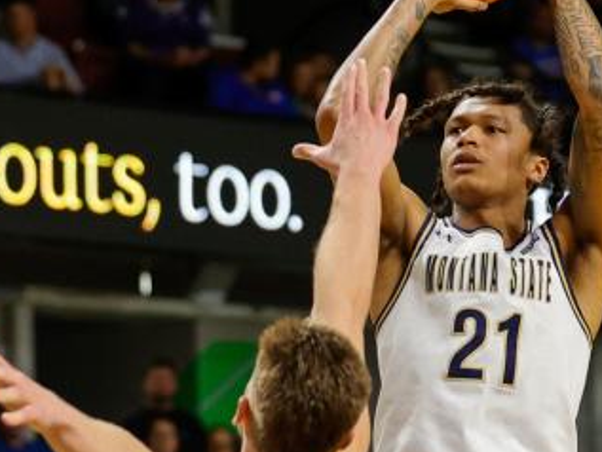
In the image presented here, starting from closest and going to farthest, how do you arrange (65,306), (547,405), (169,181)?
(547,405)
(169,181)
(65,306)

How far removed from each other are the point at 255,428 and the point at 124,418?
12.2 meters

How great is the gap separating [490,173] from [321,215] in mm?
8063

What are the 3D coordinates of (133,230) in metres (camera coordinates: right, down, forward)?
(-0.85, 0.02, 14.95)

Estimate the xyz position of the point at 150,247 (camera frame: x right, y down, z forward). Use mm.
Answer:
(-771, 112, 15014)

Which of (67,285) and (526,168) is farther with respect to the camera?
(67,285)

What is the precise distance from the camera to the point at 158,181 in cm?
1505

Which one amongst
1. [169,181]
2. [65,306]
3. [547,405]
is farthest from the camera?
[65,306]

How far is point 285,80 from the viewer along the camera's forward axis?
17.4m

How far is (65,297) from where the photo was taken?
18208 millimetres

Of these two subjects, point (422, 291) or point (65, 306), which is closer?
point (422, 291)

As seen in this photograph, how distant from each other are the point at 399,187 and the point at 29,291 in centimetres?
1024

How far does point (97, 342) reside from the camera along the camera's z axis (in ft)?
63.2

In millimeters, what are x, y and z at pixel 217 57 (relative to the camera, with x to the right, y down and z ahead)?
(-510, -1026, 17857)

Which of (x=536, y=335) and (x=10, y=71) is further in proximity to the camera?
(x=10, y=71)

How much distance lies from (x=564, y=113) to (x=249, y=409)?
2547 millimetres

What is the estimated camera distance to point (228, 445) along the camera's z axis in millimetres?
14851

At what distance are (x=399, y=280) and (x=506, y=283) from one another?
28 centimetres

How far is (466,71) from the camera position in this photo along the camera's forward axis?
19.0 metres

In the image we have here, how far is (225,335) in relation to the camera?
18.7 meters

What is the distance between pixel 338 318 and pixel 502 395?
140 cm

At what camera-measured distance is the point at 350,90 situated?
6.32 meters

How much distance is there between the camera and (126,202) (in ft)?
49.0
